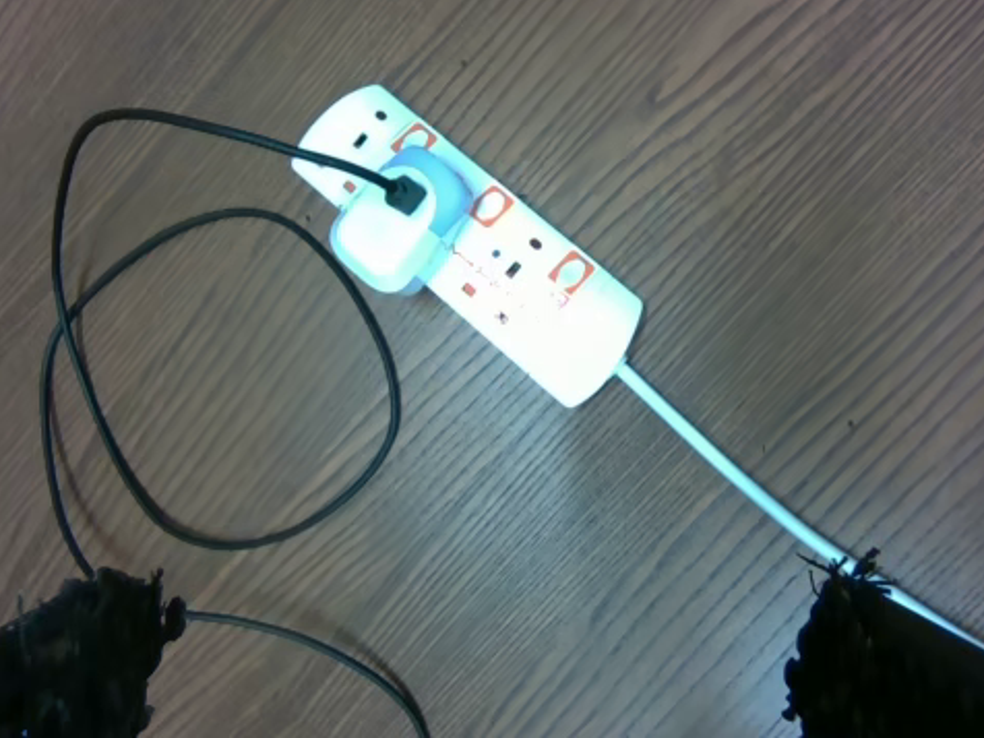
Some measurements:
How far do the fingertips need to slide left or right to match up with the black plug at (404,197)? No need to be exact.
The off-center distance of the black plug at (404,197) from the gripper centerline is 0.04 metres left.

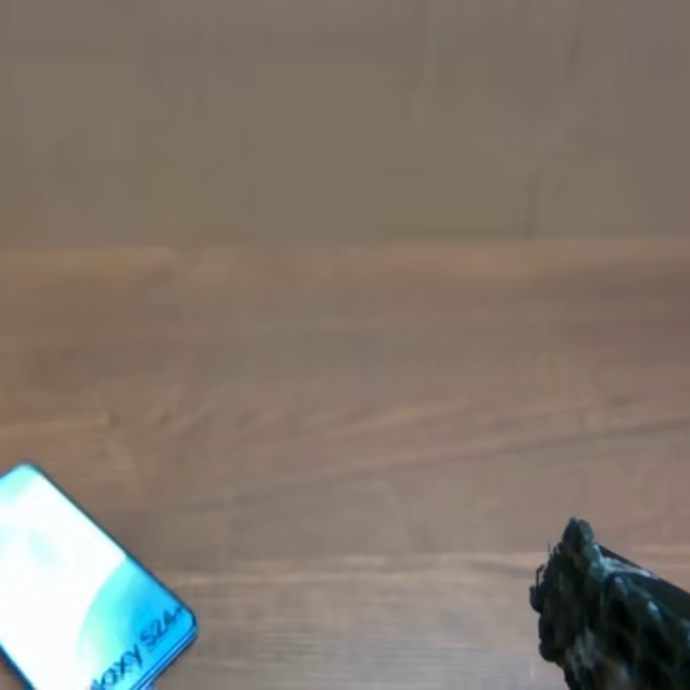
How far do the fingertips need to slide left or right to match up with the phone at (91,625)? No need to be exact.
The off-center distance of the phone at (91,625) from the gripper centerline is 0.08 metres left.

